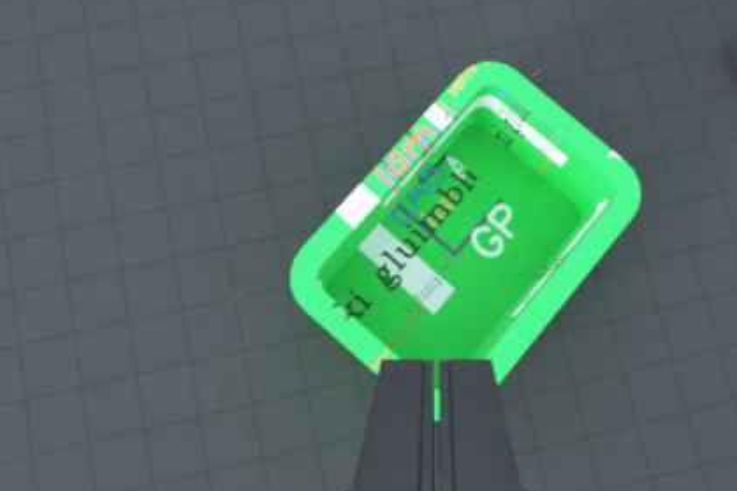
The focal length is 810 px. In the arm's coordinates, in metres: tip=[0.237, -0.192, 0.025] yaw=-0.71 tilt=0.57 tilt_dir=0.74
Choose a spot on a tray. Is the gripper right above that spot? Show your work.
Tray: pixel (467, 229)
Going straight down, the gripper lands at: (419, 391)
Offset right in the image ≈ 0.018 m
Offset up in the image ≈ 0.051 m
Image right, in the arm's axes = (cos(yaw), sin(yaw)) = (cos(-0.71), sin(-0.71)) = (0.758, -0.652)
Image up, in the arm's axes = (-sin(yaw), cos(yaw)) = (0.652, 0.758)
Move = offset right · image right + offset up · image up = 0.018 · (0.758, -0.652) + 0.051 · (0.652, 0.758) = (0.047, 0.027) m
New position = tip + move = (0.237, -0.192) + (0.047, 0.027) = (0.284, -0.165) m
Distance to move = √(0.047² + 0.027²) = 0.054 m
Lined up (within 0.02 m)? 0.054 ≥ 0.02, so no
